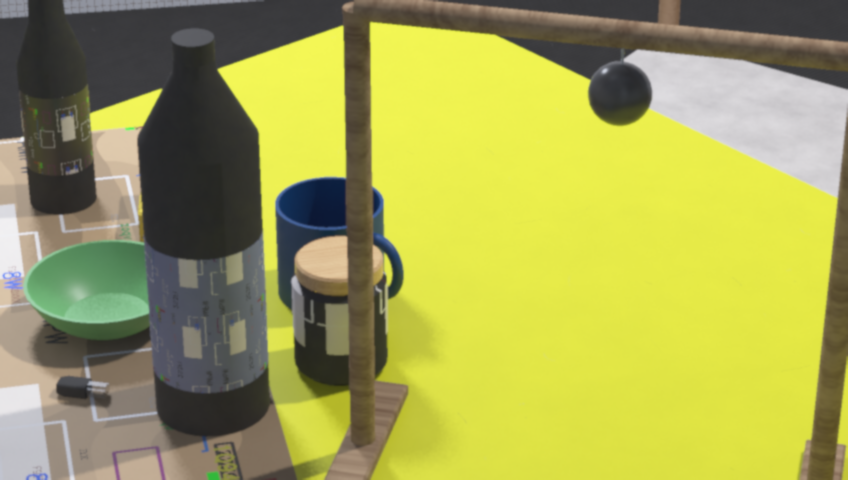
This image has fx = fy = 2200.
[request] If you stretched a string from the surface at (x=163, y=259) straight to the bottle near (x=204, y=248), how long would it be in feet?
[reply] 0.1 ft
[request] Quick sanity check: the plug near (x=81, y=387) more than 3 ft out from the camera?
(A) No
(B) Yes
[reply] B
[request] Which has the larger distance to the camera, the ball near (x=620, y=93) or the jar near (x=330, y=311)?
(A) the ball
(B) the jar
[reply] B
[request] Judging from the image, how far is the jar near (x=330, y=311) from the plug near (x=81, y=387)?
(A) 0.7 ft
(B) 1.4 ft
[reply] A
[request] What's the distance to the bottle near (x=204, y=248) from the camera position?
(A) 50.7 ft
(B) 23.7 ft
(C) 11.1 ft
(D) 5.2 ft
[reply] D
